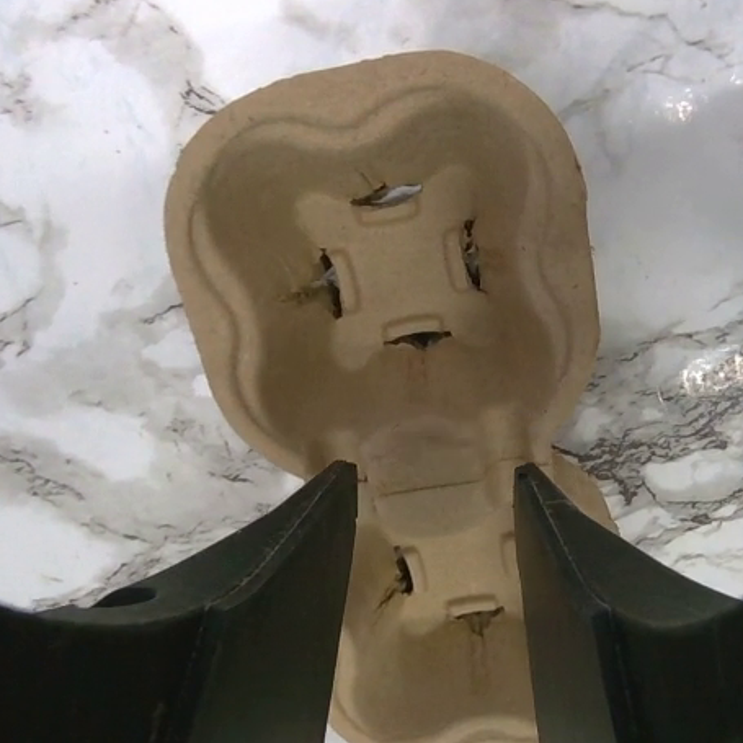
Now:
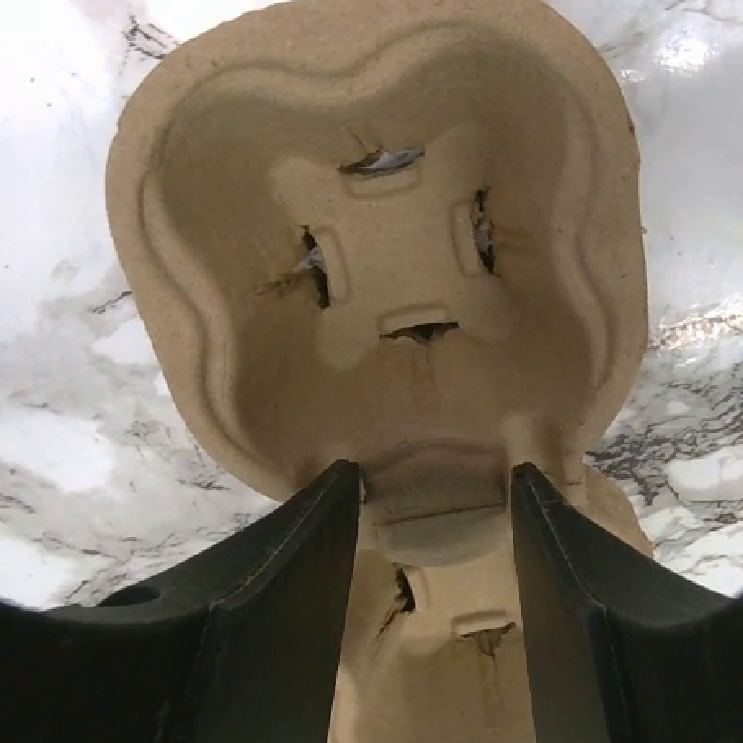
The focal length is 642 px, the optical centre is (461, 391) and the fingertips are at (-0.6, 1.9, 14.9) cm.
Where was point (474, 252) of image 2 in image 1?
[463, 271]
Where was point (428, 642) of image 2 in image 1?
[425, 622]
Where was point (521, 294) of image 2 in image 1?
[500, 306]
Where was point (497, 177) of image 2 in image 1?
[481, 208]
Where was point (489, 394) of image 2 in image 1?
[473, 390]
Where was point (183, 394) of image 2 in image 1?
[217, 380]
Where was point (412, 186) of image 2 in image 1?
[411, 216]
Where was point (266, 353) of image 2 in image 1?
[287, 351]
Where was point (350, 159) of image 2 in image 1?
[359, 193]
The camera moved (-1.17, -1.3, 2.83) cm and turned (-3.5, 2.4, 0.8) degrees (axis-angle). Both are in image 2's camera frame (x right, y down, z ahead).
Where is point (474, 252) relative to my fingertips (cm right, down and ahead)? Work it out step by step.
In image 1: (463, 271)
Lens distortion: small
Without the rotation = (463, 271) rotated by (3.5, -2.4, -0.8) degrees = (434, 230)
Parallax in x = 434 - 474 = -40 px
Pixels from centre = 434 - 461 = -27 px
Depth = (focal length × move right - pixels from centre × move ahead) / parallax = (642 × (-1.17) - (-27) × 2.83) / (-40) = (-751.14 - (-76.41)) / (-40) = -674.73 / (-40) = 16.9 cm
Right of the camera = (x - centre x) × depth / focal length = (474 - 461) × 16.9 / 642 = 0.3 cm
Down from the camera = (y - centre y) × depth / focal length = (252 - 391) × 16.9 / 642 = -3.7 cm
From the fingertips = (right, down, depth) - fingertips = (0.3, -3.7, 16.9) - (-0.6, 1.9, 14.9) = (0.9, -5.6, 2.0) cm
Between the fingers? no
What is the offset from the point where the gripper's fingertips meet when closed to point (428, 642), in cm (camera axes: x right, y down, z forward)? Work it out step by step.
In image 1: (425, 622)
Lens distortion: small
Without the rotation = (425, 622) rotated by (3.5, -2.4, -0.8) degrees = (402, 580)
Parallax in y = 580 - 642 = -62 px
Pixels from centre = 580 - 391 = 189 px
Depth = (focal length × move down - pixels from centre × move ahead) / parallax = (642 × (-1.3) - 189 × 2.83) / (-62) = (-834.6 - 534.87) / (-62) = -1369.47 / (-62) = 22.1 cm
Right of the camera = (x - centre x) × depth / focal length = (428 - 461) × 22.1 / 642 = -1.1 cm
Down from the camera = (y - centre y) × depth / focal length = (642 - 391) × 22.1 / 642 = 8.6 cm
From the fingertips = (right, down, depth) - fingertips = (-1.1, 8.6, 22.1) - (-0.6, 1.9, 14.9) = (-0.5, 6.7, 7.2) cm
Between the fingers? no
